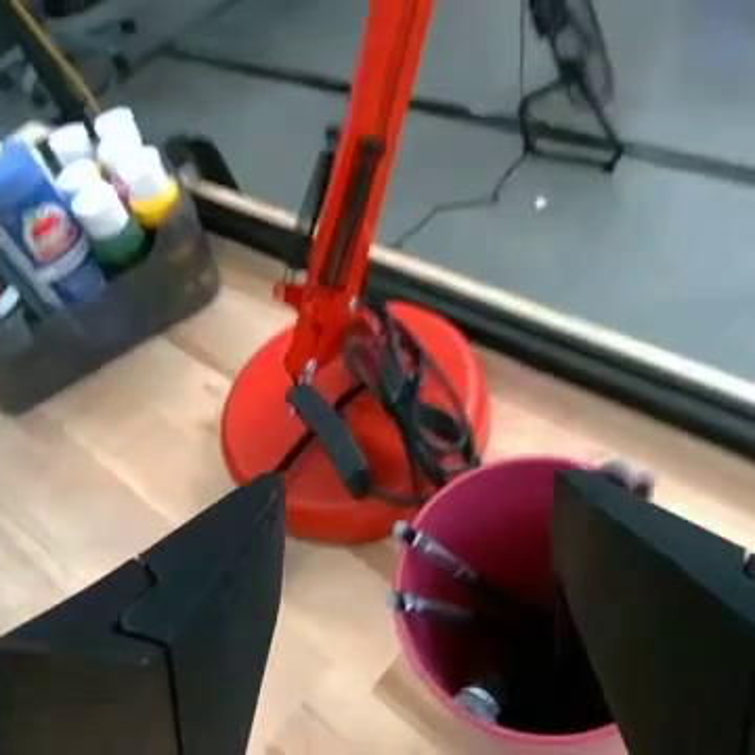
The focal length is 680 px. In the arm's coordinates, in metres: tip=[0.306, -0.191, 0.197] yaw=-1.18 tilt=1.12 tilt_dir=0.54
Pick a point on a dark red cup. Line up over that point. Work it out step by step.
Dark red cup: pixel (523, 628)
Going straight down, the gripper lands: below the picture
Gap right in the picture ≈ 0.002 m
Gap up in the picture ≈ 0.029 m
Picture right, in the arm's axes = (cos(yaw), sin(yaw)) = (cos(-1.18), sin(-1.18)) = (0.381, -0.925)
Picture up, in the arm's axes = (-sin(yaw), cos(yaw)) = (0.925, 0.381)
Move = gap right × picture right + gap up × picture up = 0.002 × (0.381, -0.925) + 0.029 × (0.925, 0.381) = (0.028, 0.009) m
Target = tip + move = (0.306, -0.191) + (0.028, 0.009) = (0.334, -0.182) m
Length of the move = √(0.028² + 0.009²) = 0.029 m
Lined up before moving (within 0.02 m)? 0.029 ≥ 0.02, so no
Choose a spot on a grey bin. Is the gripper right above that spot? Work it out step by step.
Grey bin: pixel (80, 334)
Going straight down, the gripper lands: below the picture
Gap right in the picture ≈ -0.252 m
Gap up in the picture ≈ 0.256 m
Picture right, in the arm's axes = (cos(yaw), sin(yaw)) = (cos(-1.18), sin(-1.18)) = (0.381, -0.925)
Picture up, in the arm's axes = (-sin(yaw), cos(yaw)) = (0.925, 0.381)
Move = gap right × picture right + gap up × picture up = -0.252 × (0.381, -0.925) + 0.256 × (0.925, 0.381) = (0.141, 0.331) m
Target = tip + move = (0.306, -0.191) + (0.141, 0.331) = (0.447, 0.140) m
Length of the move = √(0.141² + 0.331²) = 0.360 m
Lined up (within 0.02 m)? 0.360 ≥ 0.02, so no
